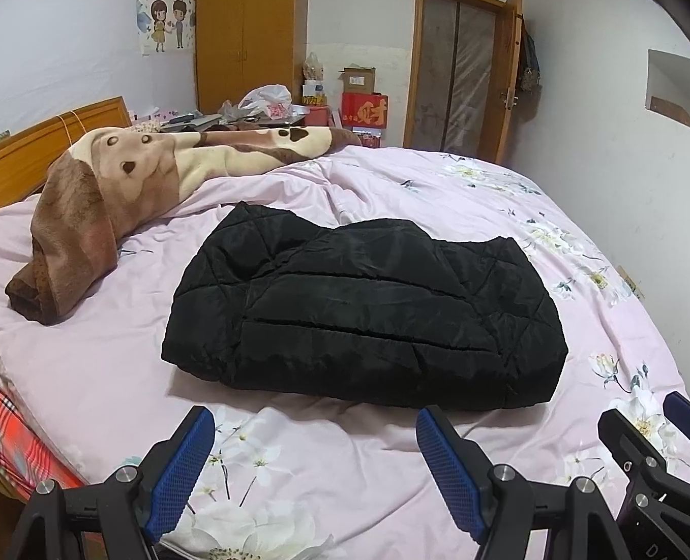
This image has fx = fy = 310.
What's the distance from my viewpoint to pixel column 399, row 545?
21.9 centimetres

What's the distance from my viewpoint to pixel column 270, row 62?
197.4 centimetres

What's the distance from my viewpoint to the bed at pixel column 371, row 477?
28.5 centimetres

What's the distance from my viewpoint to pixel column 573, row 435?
32.0 centimetres

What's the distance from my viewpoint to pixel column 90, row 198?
48.9 centimetres

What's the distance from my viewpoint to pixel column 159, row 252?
61.9 centimetres

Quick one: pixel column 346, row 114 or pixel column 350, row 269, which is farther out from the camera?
pixel column 346, row 114

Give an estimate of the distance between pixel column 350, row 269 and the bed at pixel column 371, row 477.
24.6 centimetres

